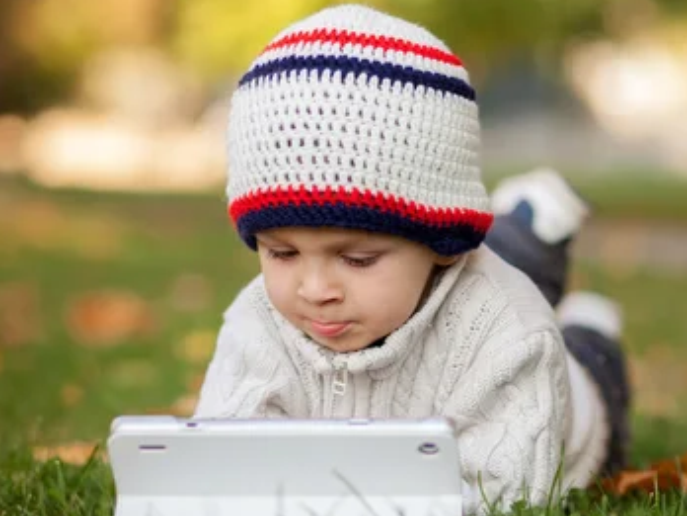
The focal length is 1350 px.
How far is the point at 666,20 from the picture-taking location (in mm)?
21118

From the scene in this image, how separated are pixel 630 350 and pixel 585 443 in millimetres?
3642

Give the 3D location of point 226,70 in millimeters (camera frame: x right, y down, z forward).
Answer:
(-2712, -4345, 31487)

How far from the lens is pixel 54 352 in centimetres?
550

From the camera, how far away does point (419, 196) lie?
97.9 inches

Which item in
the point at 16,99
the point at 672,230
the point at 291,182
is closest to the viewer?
the point at 291,182

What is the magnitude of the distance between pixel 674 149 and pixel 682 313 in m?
26.2

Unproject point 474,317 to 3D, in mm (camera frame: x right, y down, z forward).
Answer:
(258, 117, 2647)

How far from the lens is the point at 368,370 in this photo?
2.66 metres

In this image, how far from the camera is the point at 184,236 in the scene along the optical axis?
11.3 m

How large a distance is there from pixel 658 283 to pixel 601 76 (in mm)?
25426

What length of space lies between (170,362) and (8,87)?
27.0m

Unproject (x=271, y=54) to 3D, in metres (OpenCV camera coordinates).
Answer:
(-0.14, -0.39, 2.58)

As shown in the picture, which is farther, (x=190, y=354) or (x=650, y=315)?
(x=650, y=315)

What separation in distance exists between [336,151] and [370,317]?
323mm

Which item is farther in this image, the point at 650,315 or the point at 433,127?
the point at 650,315

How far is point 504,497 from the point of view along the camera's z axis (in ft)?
8.27

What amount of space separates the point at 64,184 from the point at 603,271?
10.6 metres

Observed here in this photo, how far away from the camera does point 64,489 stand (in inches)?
107

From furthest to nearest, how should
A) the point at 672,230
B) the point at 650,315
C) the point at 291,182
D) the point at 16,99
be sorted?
the point at 16,99 → the point at 672,230 → the point at 650,315 → the point at 291,182

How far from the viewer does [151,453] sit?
7.36ft

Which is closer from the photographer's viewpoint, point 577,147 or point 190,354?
point 190,354

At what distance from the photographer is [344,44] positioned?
2.51 metres
